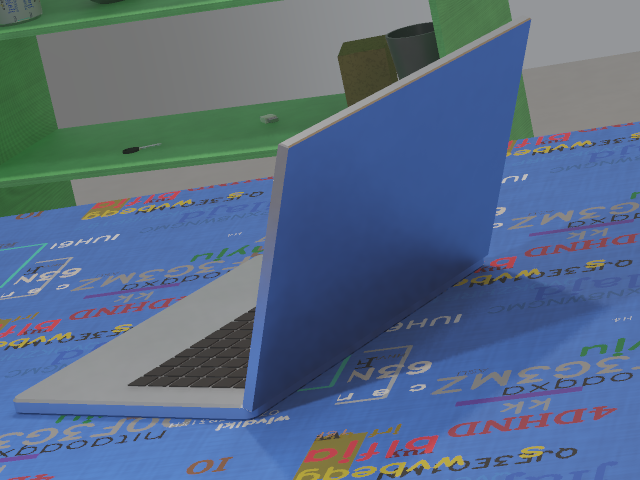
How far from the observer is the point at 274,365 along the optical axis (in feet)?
5.58

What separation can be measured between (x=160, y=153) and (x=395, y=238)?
5.145 feet

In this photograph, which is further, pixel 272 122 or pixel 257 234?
pixel 272 122

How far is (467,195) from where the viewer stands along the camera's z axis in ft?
6.14

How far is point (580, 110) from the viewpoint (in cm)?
575.3

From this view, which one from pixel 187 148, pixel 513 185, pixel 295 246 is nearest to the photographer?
pixel 295 246

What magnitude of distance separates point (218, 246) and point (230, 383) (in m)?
0.43

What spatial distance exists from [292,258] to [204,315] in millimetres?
277

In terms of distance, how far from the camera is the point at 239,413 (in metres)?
1.70

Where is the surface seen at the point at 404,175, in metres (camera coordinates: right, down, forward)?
(0.059, -0.045, 1.767)

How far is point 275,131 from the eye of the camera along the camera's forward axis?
10.886 feet

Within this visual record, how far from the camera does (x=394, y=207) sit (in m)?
1.77

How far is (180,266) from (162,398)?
1.287 ft

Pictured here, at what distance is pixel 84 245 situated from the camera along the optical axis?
7.460 ft

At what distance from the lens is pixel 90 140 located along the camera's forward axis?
3511 millimetres

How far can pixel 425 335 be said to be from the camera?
5.926ft

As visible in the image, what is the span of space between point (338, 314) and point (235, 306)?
195 mm

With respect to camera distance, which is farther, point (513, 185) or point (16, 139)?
point (16, 139)

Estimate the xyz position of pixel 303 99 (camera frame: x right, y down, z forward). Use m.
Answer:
(-0.023, -0.195, 3.481)

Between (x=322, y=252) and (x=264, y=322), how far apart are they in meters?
0.07

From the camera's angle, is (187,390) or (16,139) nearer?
(187,390)

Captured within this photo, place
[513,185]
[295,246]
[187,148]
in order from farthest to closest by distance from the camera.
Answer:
[187,148], [513,185], [295,246]

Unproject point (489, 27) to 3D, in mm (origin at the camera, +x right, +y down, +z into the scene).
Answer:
(220, -276, 3258)
